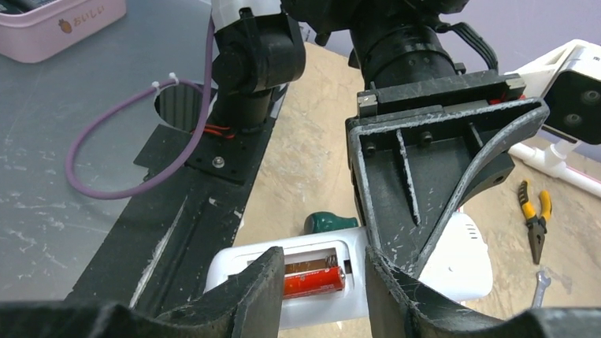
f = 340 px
### How far away from the viewer does the red-orange battery located at column 321, row 281 sit?
About 6.2 inches

